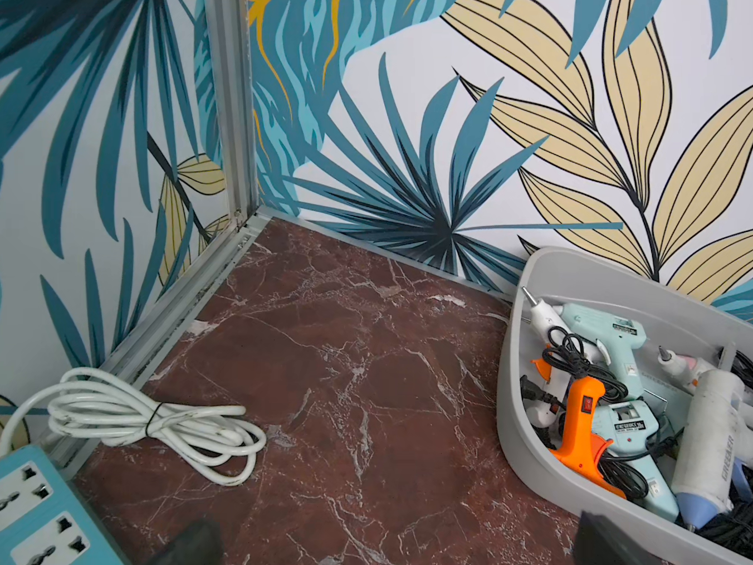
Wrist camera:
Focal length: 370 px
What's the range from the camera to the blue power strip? Approx. 0.251 meters
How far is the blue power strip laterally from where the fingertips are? Left: 0.226 meters
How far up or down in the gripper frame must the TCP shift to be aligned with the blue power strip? Down: 0.163 meters
